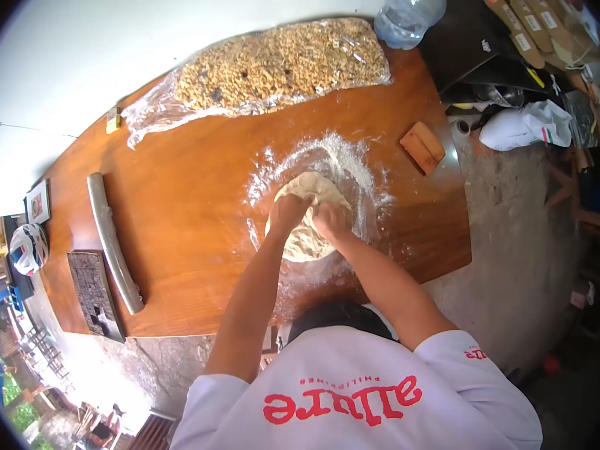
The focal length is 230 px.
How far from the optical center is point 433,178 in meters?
0.60

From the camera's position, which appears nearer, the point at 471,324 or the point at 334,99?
the point at 334,99

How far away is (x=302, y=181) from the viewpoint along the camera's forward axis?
0.58 meters

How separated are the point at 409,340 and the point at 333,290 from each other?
1.294 feet

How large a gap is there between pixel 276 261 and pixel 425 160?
0.50 meters

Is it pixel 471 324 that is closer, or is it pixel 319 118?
pixel 319 118

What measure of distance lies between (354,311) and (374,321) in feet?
0.24

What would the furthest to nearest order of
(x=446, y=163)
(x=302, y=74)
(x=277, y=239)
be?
(x=446, y=163) → (x=302, y=74) → (x=277, y=239)

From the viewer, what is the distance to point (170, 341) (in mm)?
1587

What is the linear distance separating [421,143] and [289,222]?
443 millimetres

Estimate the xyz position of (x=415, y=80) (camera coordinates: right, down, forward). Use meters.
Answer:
(0.366, -0.461, 0.559)

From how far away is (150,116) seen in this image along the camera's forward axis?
1.887ft

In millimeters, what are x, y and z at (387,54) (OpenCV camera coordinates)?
(281, -554, 556)

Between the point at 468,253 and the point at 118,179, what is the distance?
4.095 ft

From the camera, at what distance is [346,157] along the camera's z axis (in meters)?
0.60

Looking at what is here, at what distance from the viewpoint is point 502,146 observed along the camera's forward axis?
119.9cm

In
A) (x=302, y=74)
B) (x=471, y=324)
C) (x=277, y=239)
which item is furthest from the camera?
(x=471, y=324)

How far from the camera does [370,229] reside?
0.62 m

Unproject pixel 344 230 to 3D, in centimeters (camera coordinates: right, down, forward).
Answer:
(10.7, 1.2, 54.5)

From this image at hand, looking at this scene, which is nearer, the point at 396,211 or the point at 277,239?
the point at 277,239

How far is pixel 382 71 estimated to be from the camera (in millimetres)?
528

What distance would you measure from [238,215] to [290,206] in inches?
7.36

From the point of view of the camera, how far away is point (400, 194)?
2.017 feet
